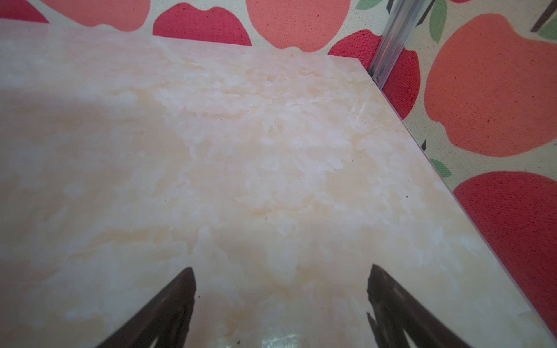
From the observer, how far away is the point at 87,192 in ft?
0.534

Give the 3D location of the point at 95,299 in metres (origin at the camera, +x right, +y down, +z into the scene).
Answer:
(-0.115, 0.077, 0.123)

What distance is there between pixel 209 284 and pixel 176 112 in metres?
0.190

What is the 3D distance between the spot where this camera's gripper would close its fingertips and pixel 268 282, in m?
0.054

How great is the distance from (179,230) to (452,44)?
18.02 inches

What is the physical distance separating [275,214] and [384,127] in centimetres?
22.0

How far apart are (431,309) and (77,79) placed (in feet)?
1.437

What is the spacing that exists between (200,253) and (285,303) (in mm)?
71

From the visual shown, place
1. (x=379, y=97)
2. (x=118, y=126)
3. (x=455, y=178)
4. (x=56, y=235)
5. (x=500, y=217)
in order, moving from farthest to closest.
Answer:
1. (x=379, y=97)
2. (x=455, y=178)
3. (x=500, y=217)
4. (x=118, y=126)
5. (x=56, y=235)

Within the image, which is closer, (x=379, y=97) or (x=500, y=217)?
(x=500, y=217)

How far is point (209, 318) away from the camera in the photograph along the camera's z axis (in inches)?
4.91

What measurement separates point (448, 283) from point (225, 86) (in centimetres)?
32.5

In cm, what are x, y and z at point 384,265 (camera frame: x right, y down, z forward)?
(8.8, 7.5, 16.3)

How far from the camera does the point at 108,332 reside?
0.115 metres

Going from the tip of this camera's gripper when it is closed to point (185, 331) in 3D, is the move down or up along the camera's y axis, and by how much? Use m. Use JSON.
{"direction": "down", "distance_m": 0.019}

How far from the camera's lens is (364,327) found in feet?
0.442

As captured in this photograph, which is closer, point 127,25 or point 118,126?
point 118,126

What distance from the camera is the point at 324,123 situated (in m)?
0.271

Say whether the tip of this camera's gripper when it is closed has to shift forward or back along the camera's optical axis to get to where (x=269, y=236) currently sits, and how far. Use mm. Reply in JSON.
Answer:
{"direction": "forward", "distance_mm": 67}

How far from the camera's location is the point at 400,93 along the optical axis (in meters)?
0.401

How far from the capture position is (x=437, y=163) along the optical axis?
32.4cm

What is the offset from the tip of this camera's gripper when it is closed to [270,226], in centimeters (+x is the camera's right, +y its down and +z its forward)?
(-0.8, -0.4, 7.3)

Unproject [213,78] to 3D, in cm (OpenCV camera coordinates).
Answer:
(-10.1, -13.0, 29.8)

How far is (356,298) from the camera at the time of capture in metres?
0.145

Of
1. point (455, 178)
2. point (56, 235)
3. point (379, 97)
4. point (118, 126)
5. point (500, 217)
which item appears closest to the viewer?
point (56, 235)

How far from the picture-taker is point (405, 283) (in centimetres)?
15.6

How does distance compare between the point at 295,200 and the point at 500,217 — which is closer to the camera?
the point at 295,200
